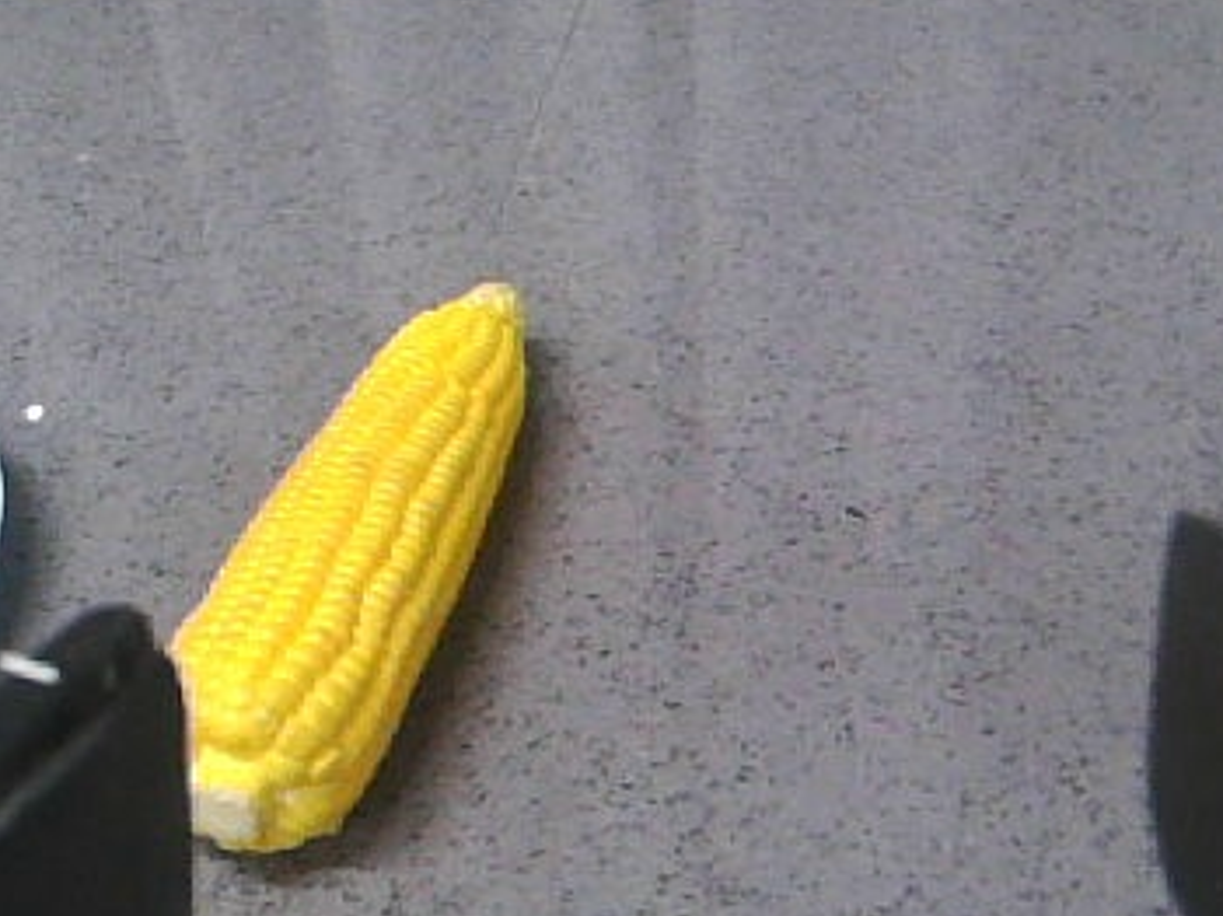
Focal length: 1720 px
Q1. The corn width? Round it.
A1. 2 in.

Q2. Depth of the corn from the viewer? Round it.
A2. 14 in.

